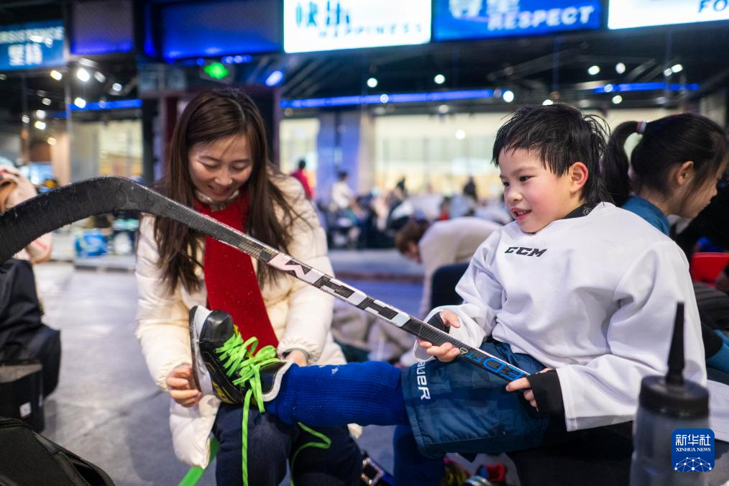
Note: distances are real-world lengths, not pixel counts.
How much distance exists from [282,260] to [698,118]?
1.06 meters

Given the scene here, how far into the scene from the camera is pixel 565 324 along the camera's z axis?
98 centimetres

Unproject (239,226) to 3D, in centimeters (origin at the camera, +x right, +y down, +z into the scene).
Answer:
(-34, -4, 136)

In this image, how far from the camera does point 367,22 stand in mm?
3654

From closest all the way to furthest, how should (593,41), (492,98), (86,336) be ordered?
(86,336), (593,41), (492,98)

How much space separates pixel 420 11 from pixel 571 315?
314 centimetres

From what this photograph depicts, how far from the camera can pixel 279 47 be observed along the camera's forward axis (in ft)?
13.1

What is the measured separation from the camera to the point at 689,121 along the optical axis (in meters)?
1.22

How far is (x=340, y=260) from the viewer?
6.94 metres

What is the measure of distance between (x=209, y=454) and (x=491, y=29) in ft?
10.9

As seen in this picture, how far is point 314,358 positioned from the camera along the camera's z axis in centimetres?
131

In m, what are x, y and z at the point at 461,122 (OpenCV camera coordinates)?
(1.72, -2.14, 8.99)

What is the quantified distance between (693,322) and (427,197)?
28.6 ft

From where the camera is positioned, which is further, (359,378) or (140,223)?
(140,223)

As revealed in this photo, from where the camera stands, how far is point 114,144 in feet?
20.2

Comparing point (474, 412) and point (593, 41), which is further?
point (593, 41)

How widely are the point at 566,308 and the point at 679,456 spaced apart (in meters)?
0.35

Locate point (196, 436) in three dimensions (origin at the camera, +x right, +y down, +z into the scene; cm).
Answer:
(-40, 46, 119)

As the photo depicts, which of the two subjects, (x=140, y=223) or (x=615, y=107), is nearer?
(x=140, y=223)

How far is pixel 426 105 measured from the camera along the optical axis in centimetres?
895

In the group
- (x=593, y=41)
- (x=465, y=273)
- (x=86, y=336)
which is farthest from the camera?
(x=593, y=41)

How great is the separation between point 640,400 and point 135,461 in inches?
64.4

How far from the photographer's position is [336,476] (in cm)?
121
